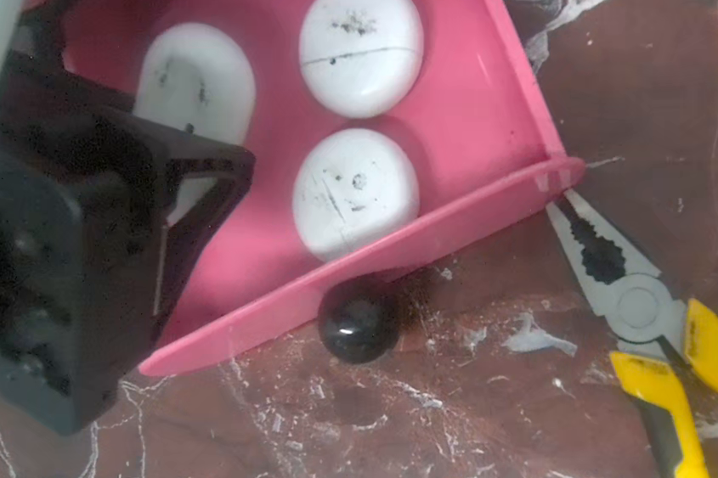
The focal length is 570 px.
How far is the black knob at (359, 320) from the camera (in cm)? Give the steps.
Physical size: about 2.8 cm
Opposite edges: (320, 331), (396, 311)
Size in pixels = sqrt((396 - 320)^2 + (331 - 311)^2) = 79 px
Distance from the camera = focal length * physical size / size in pixels = 570 * 2.8 / 79 = 20.2 cm
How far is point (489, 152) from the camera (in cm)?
21.4
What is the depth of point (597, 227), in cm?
19.1
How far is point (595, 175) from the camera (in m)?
0.21
